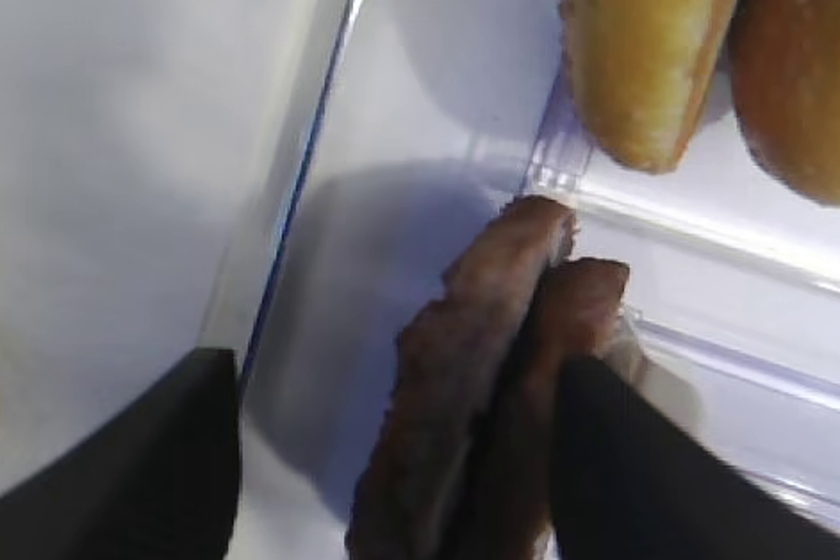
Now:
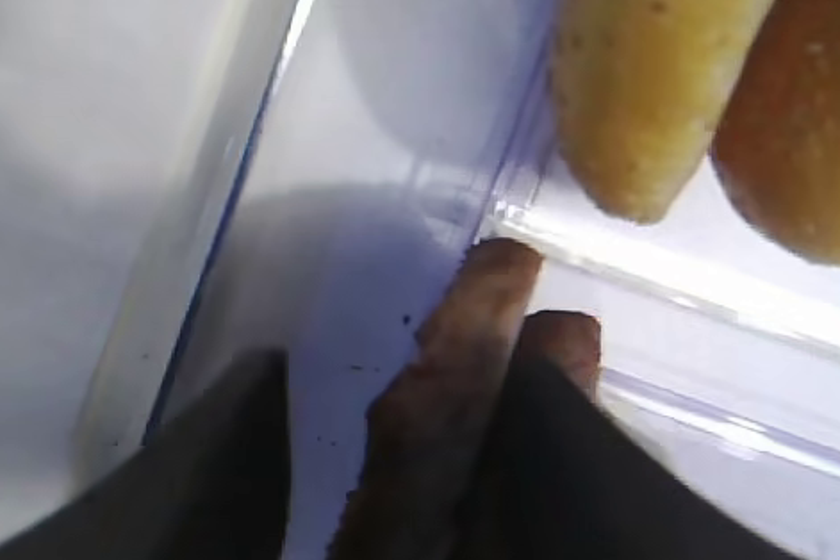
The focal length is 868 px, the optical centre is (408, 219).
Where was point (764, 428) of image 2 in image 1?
[827, 383]
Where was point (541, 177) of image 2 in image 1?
[591, 145]
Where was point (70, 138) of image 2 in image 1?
[170, 130]
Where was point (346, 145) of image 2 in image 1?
[408, 124]
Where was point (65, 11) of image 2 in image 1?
[162, 20]
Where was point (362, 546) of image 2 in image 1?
[386, 450]
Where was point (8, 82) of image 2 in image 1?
[118, 85]
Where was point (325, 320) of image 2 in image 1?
[396, 285]
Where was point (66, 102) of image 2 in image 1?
[166, 99]
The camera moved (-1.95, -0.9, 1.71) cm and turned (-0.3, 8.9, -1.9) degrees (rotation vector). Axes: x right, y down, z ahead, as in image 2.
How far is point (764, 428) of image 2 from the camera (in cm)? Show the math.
In image 1: (827, 383)
Lens distortion: small
With the camera's turn undone = (827, 383) rotated by (0.3, -8.9, 1.9) degrees = (666, 380)
Parallax in x = 666 - 764 = -98 px
Pixels from centre = 666 - 408 = 258 px
Depth = (focal length * move right - pixels from centre * move ahead) / parallax = (868 * (-1.95) - 258 * 1.71) / (-98) = (-1692.6 - 441.18) / (-98) = -2133.78 / (-98) = 21.8 cm
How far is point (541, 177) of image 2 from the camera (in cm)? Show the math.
In image 1: (591, 145)
Lens distortion: small
With the camera's turn undone = (591, 145) rotated by (0.3, -8.9, 1.9) degrees = (456, 146)
Parallax in x = 456 - 541 = -85 px
Pixels from centre = 456 - 408 = 48 px
Depth = (focal length * move right - pixels from centre * move ahead) / parallax = (868 * (-1.95) - 48 * 1.71) / (-85) = (-1692.6 - 82.08) / (-85) = -1774.68 / (-85) = 20.9 cm
